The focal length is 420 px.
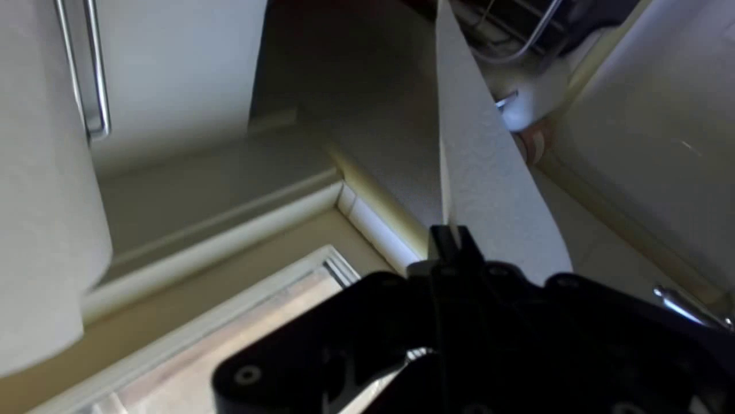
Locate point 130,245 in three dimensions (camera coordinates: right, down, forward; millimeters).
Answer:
(-190, 29, 333)

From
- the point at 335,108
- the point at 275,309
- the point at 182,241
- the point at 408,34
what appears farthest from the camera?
the point at 408,34

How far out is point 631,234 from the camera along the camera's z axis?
0.554 metres

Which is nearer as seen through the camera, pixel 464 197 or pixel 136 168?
pixel 464 197

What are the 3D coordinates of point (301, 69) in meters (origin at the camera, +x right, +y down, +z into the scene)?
(-0.092, -0.184, 0.558)

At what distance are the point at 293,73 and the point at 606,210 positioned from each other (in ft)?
1.487

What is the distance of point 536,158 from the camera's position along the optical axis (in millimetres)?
536

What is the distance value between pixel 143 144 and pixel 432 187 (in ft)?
0.977

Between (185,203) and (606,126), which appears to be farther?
(606,126)

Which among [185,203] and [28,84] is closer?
[28,84]

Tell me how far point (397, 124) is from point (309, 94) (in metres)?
0.117

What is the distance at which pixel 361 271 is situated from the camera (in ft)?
1.529

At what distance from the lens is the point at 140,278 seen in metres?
0.332

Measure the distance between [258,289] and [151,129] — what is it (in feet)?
0.571

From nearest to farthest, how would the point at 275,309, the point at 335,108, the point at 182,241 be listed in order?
the point at 182,241 < the point at 275,309 < the point at 335,108

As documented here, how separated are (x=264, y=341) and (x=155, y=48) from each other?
29.5 cm

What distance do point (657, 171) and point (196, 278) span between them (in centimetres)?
54.8

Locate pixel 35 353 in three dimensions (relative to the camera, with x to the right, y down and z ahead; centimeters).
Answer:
(-20.3, 8.8, 25.5)

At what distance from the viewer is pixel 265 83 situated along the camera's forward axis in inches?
20.26

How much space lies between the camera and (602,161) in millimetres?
559

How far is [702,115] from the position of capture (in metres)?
0.487

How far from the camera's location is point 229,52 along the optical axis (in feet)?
1.189

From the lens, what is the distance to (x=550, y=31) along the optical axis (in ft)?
1.580
